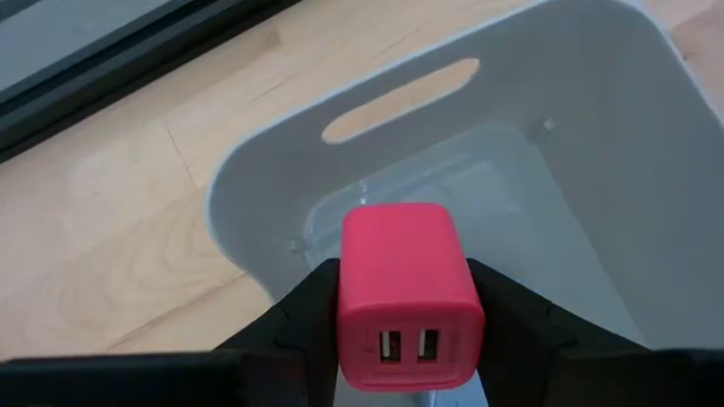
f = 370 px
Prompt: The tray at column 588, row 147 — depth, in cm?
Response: Around 14.1 centimetres.

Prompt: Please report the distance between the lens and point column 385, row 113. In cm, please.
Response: Around 17.9 centimetres.

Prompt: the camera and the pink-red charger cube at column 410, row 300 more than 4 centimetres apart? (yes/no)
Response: Yes.

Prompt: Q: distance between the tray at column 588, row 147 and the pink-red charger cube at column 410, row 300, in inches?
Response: Around 4.4 inches.

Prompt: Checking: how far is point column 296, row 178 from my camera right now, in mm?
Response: Around 132 millimetres.

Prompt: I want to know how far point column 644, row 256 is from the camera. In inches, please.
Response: Around 5.5 inches.

